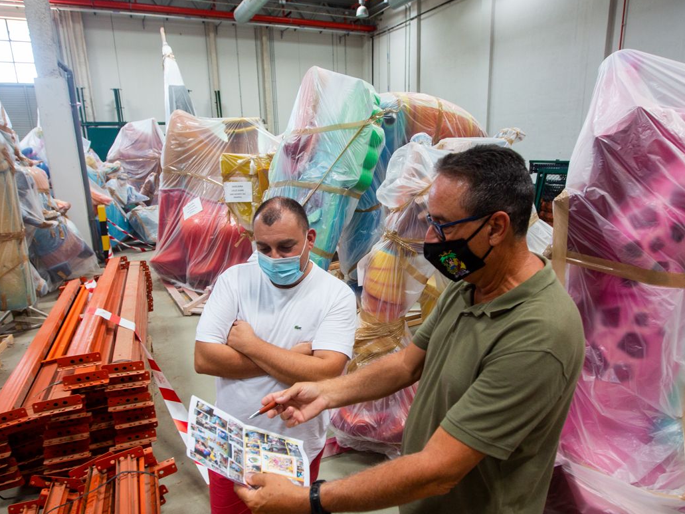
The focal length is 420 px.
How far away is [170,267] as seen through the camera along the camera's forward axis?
610 cm

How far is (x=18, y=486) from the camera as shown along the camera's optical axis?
2360 mm

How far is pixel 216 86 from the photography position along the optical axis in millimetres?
12380

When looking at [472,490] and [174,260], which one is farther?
[174,260]

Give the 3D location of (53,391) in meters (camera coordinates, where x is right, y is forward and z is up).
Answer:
(-1.46, 2.12, -0.68)

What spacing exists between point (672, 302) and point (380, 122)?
2133 millimetres

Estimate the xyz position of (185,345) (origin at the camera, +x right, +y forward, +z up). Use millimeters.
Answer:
(-1609, 4330, -915)

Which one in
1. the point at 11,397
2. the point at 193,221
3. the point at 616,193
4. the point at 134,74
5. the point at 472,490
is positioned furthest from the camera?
the point at 134,74

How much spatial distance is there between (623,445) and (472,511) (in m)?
0.77

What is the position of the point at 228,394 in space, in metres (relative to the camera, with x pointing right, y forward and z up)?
(-0.43, 1.60, -0.53)

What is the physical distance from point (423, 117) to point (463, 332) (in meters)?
2.78

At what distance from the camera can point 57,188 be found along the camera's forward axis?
6146 mm

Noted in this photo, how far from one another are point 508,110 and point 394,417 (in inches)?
323

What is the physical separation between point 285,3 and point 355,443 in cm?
1218

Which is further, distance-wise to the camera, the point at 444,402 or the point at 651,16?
the point at 651,16

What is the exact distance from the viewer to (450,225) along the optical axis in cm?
105

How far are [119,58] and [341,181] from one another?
11.4m

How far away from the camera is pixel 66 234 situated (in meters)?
5.86

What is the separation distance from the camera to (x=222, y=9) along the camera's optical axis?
39.1 ft

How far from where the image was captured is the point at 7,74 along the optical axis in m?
11.0

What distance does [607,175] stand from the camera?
145 cm

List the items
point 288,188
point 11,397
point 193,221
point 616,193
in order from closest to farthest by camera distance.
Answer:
1. point 616,193
2. point 11,397
3. point 288,188
4. point 193,221

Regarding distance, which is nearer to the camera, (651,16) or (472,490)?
(472,490)
